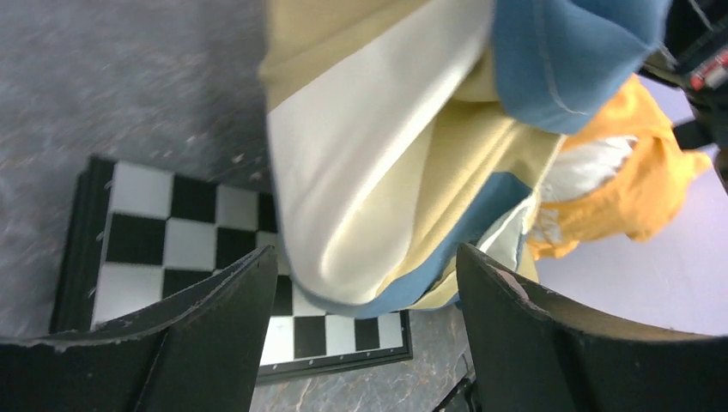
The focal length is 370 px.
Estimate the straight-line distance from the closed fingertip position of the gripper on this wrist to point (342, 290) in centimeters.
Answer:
3.4

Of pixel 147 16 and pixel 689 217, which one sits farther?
pixel 689 217

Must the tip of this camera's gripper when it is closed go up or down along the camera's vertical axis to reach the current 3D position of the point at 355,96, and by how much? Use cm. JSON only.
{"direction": "up", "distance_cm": 7.1}

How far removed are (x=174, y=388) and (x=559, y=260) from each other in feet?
2.823

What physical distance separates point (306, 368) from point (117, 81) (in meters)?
0.284

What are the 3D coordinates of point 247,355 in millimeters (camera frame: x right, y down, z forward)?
(-37, 45, 111)

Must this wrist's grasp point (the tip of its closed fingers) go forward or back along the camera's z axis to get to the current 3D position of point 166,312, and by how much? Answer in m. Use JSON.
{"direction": "back", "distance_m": 0.067}

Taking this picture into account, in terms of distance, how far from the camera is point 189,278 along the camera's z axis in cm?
26.5

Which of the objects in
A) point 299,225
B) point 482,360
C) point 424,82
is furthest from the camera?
point 299,225

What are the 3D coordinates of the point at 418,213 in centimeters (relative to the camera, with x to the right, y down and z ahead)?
(2.3, 0.3, 17.6)

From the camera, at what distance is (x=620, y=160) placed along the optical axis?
50.1 cm

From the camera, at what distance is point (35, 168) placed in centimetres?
24.9

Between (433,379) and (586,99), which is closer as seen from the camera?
(586,99)

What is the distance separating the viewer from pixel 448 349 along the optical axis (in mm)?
526

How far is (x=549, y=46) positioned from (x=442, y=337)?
1.515 feet

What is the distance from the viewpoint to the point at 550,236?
2.017ft

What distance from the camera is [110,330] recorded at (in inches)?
2.77

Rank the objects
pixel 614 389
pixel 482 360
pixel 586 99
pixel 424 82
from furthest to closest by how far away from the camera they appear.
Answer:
pixel 424 82, pixel 586 99, pixel 482 360, pixel 614 389

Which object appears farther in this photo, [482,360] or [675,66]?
[675,66]

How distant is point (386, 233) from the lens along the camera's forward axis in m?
0.175

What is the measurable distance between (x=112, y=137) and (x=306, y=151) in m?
0.199

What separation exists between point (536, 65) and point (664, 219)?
1.800 feet

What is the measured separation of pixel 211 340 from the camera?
8.6 centimetres

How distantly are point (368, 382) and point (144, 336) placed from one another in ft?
1.260

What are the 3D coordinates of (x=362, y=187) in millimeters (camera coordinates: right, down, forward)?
(-3, -9, 166)

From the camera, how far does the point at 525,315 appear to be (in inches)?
3.22

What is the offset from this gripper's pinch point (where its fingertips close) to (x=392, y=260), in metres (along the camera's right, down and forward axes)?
(0.013, 0.006, 0.025)
